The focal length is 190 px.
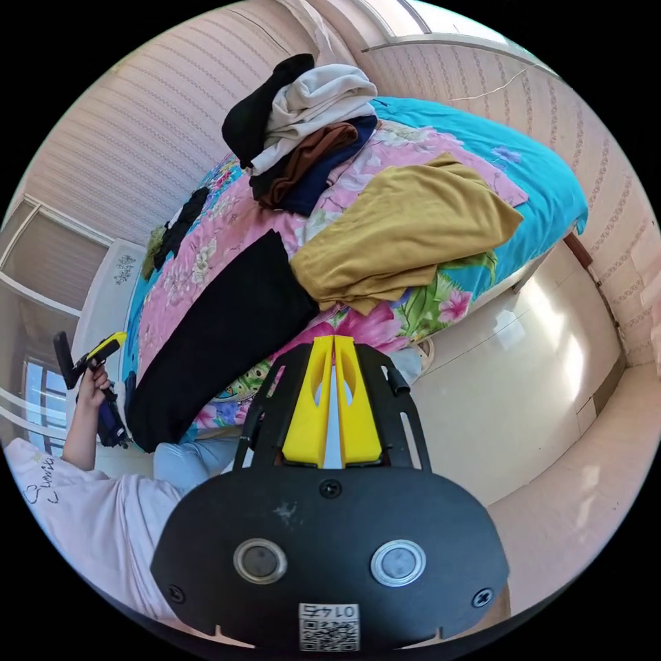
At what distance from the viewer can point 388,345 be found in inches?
11.00

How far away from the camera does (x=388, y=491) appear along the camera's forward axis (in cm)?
4.2

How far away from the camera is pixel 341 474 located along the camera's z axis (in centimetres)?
4.8

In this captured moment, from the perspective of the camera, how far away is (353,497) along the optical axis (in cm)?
4.2

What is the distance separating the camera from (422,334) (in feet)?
0.89

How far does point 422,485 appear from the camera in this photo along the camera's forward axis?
42 millimetres

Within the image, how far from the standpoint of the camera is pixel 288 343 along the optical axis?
31.5cm
